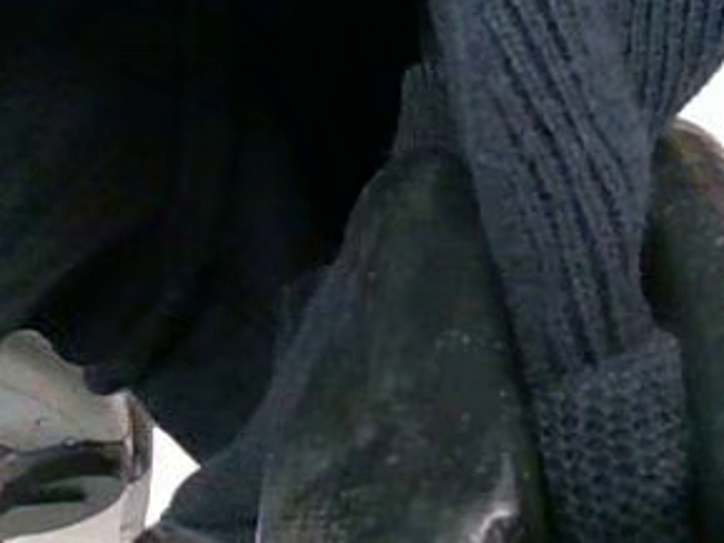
[request] what is distance of the surface at [489, 336] to the camera
Answer in a sentence.
[reply] That's 5.9 cm.
[request] Range to the surface at [702, 253]? Tell me briefly.
[reply] About 6.3 cm.
[request] For the log: distance between the surface at [532, 158] and the surface at [489, 336]? Answer in a sentence.
[reply] They're about 1.1 cm apart.
